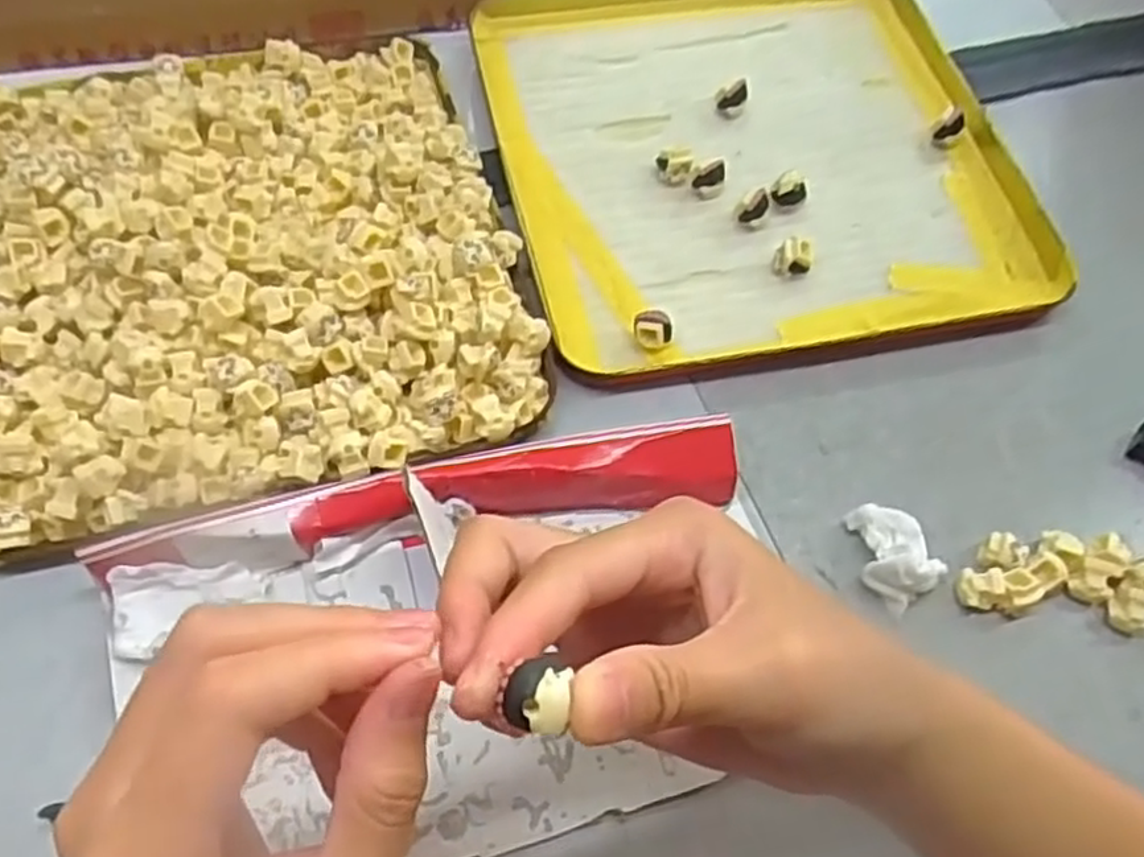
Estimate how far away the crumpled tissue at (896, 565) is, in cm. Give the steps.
Edges: (859, 506), (919, 597)
Actual size ≈ 4.1 cm
Size in pixels = √((919 − 859)² + (597 − 506)²) = 109 px
Focal length ≈ 890 px
Depth = focal length × actual size ÷ size in pixels = 890 × 4.1 ÷ 109 = 33.5 cm
